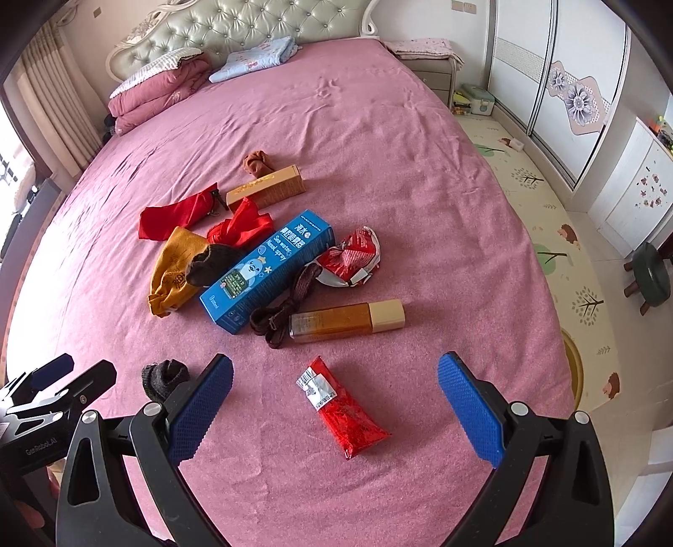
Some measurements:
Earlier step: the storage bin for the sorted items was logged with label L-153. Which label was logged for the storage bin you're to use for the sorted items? L-153
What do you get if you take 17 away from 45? Taking 17 away from 45 leaves 28.
Identify whichever of the spot at pixel column 488, row 157 and the spot at column 162, row 378 lies farther from the camera. the spot at pixel column 488, row 157
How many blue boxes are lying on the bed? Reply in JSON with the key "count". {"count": 1}
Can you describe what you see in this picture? A gripper with blue pads is held over a bed with a pink sheet, where boxes, shiny red packets, a bottle and small crumpled fabric items are scattered in a bedroom.
Which has the larger distance to the camera, the spot at pixel column 327, row 149 or the spot at pixel column 341, row 339? the spot at pixel column 327, row 149
What's the camera's distance to the spot at pixel column 271, row 239 (cm)? A rough figure will do. Write numbers in words. thirty centimetres
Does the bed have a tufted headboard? Yes, it does.
Where along the depth axis is the spot at pixel column 306, row 176, counting from the camera (cm)? A rough figure will do. Write numbers in words. forty-two centimetres
